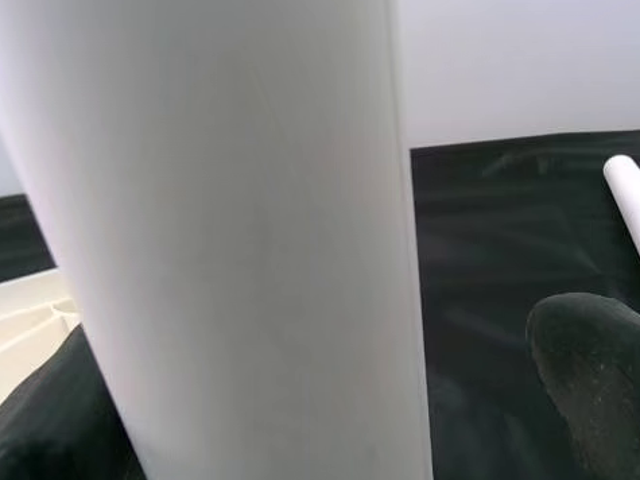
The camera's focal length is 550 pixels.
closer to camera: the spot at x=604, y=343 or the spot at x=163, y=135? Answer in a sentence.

The spot at x=163, y=135 is closer.

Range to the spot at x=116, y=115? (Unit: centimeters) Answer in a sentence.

I'd estimate 4.8 cm.

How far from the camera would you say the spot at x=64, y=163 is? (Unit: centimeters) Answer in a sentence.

I'd say 5.0 cm.

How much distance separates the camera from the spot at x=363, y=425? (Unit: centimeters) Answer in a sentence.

The spot at x=363, y=425 sits about 6.1 cm away.

